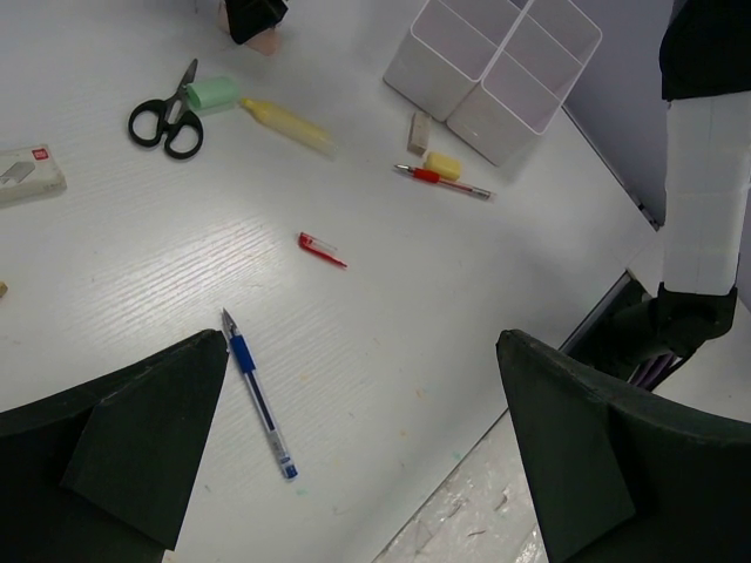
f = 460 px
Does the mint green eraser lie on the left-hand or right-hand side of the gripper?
Left.
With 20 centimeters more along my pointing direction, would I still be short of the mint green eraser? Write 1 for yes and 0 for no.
1
